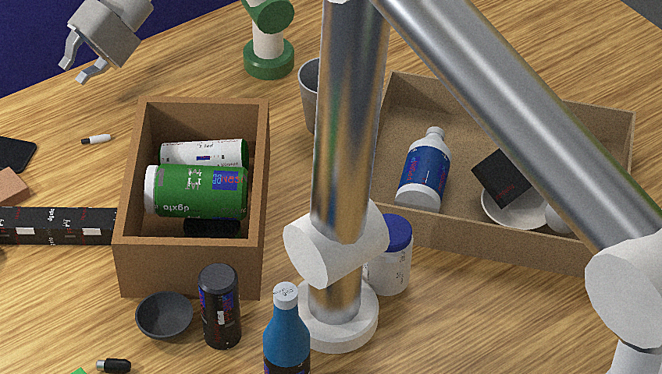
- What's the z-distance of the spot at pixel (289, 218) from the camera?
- 1.79 m, roughly.
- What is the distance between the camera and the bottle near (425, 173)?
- Approximately 1.76 m.
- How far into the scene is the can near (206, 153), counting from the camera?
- It's roughly 1.77 m from the lens.
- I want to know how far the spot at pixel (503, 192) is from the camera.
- About 1.77 m.
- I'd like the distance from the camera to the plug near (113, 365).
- Looks like 1.58 m.
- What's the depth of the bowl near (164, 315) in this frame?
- Its depth is about 1.66 m.
